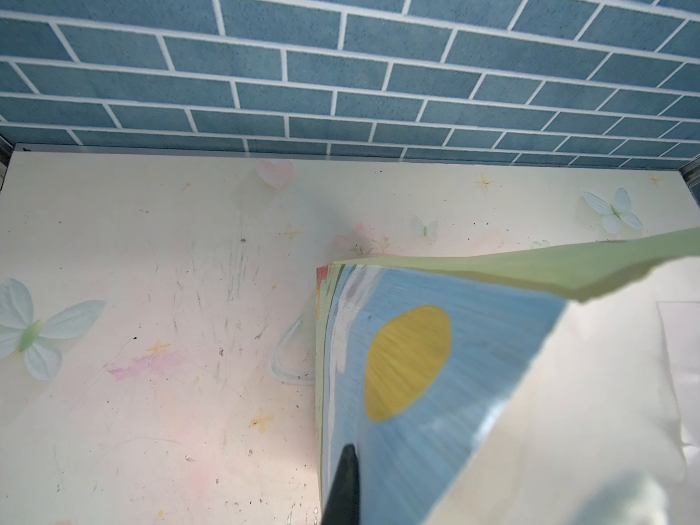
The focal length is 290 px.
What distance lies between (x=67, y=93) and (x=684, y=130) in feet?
3.07

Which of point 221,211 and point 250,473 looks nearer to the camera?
point 250,473

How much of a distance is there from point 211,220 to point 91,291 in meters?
0.15

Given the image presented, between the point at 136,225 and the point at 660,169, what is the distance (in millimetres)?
957

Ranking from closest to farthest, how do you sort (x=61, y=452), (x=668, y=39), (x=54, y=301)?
(x=61, y=452) → (x=54, y=301) → (x=668, y=39)

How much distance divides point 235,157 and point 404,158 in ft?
0.89

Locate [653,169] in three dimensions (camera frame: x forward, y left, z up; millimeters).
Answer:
(614, -633, 179)

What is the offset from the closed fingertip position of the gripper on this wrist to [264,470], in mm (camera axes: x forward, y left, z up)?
(203, 90, -143)

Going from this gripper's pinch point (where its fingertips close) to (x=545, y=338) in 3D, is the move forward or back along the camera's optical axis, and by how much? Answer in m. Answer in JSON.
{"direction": "back", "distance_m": 0.049}

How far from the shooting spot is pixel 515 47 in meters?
0.37

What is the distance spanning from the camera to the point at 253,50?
347 mm

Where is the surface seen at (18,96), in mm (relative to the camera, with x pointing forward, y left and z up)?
(366, 379, 178)

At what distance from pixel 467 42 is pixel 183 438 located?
513 millimetres

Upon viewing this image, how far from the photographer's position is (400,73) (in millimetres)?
384

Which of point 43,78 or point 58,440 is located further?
point 43,78

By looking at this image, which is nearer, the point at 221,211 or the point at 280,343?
the point at 280,343

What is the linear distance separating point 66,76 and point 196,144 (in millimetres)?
136

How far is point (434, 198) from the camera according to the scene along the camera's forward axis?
46.6 centimetres

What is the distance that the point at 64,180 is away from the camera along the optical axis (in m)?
0.39

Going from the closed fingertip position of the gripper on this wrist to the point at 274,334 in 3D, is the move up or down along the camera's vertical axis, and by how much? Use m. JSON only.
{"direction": "down", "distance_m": 0.024}

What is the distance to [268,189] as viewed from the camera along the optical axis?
0.43 metres

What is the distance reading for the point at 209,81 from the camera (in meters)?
0.37

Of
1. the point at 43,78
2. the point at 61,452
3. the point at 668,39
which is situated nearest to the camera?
the point at 61,452

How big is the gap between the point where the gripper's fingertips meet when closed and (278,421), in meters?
0.26

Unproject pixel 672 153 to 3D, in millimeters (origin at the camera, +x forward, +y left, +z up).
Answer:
(582, -634, 198)

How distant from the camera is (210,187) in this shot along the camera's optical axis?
0.41 m

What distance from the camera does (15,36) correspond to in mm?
316
